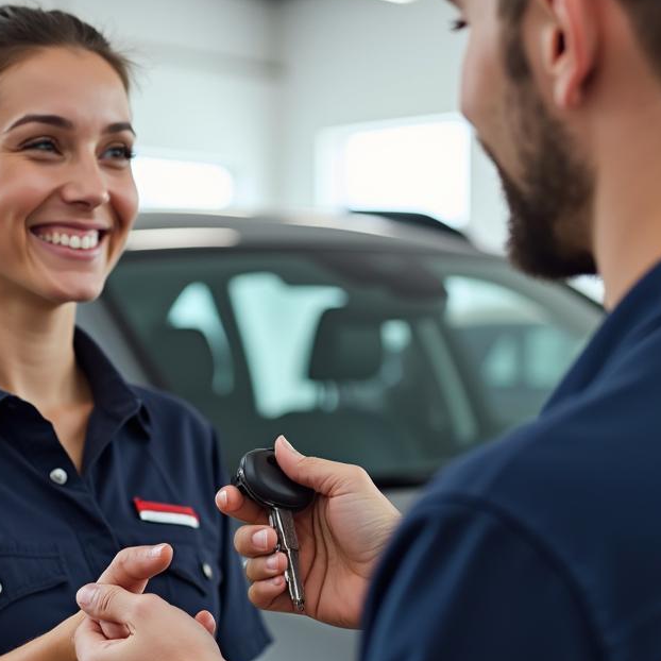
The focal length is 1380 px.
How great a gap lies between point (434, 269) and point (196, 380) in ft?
2.46

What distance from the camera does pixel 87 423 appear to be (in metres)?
1.82

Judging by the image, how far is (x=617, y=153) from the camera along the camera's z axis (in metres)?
0.83

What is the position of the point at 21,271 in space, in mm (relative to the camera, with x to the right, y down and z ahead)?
(-407, -78, 1803)

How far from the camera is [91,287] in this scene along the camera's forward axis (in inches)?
72.5

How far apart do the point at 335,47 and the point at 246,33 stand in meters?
0.90

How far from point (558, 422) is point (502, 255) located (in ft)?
8.65

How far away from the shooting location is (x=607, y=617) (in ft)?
2.28

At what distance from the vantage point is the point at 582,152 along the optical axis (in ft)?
2.78

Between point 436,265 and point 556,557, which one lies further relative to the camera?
point 436,265

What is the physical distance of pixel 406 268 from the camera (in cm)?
317

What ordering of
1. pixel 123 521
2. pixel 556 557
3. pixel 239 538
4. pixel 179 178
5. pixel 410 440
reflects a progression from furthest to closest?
1. pixel 179 178
2. pixel 410 440
3. pixel 123 521
4. pixel 239 538
5. pixel 556 557

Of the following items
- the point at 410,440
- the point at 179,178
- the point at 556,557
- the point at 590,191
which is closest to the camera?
the point at 556,557

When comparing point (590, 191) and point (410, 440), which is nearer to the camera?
point (590, 191)

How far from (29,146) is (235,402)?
41.4 inches

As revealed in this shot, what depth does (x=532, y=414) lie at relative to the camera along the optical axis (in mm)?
3098

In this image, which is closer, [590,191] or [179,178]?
[590,191]

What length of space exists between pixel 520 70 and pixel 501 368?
252 centimetres

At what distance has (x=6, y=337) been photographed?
182 cm

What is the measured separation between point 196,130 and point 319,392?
9705 millimetres

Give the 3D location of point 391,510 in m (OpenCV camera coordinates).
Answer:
(0.06, 0.18, 1.39)

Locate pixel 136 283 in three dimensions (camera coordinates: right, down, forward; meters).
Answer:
(-0.38, -0.09, 2.67)

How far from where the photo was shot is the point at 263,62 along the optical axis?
13111 mm
